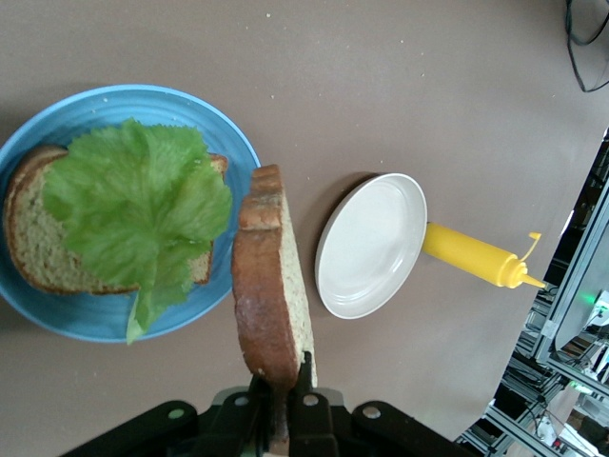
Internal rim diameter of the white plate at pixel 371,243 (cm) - 19 centimetres
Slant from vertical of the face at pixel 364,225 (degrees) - 89 deg
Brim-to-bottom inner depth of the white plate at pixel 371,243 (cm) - 2 centimetres
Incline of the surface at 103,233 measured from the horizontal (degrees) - 29 deg
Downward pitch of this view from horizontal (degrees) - 45 deg
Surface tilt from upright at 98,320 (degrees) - 57 deg
